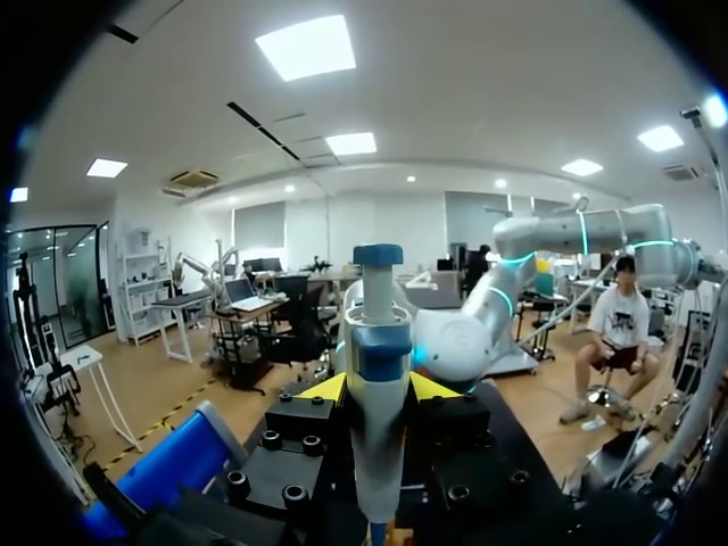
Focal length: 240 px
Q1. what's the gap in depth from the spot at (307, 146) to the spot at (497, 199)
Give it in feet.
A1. about 7 ft

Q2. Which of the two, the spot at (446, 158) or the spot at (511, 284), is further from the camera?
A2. the spot at (446, 158)

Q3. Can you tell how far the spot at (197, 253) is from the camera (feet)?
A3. about 15 ft

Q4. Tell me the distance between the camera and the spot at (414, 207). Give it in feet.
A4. about 17 ft

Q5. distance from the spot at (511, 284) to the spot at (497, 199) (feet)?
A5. about 18 ft

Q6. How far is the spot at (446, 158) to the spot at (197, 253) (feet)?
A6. about 18 ft

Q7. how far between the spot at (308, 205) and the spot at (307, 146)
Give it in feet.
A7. about 8 ft

